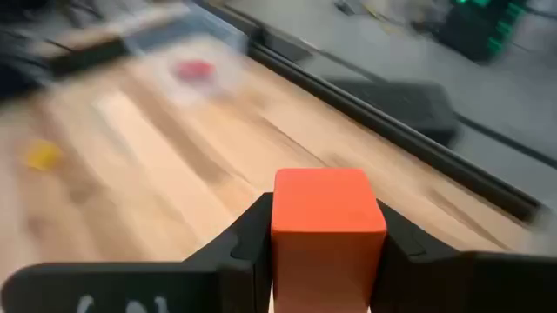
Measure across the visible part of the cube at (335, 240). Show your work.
Real size ~ 2.9 cm
Opposite edges: (271, 240), (384, 240)
Size in the image = 384 - 271 = 113 px
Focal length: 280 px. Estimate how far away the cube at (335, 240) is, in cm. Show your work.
Depth = focal length * real size / size in the image = 280 * 2.9 / 113 = 7.2 cm
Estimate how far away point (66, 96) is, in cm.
45.2
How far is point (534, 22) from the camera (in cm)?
202.6
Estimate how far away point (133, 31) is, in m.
0.520
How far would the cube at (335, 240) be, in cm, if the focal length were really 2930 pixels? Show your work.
Depth = focal length * real size / size in the image = 2930 * 2.9 / 113 = 75.2 cm
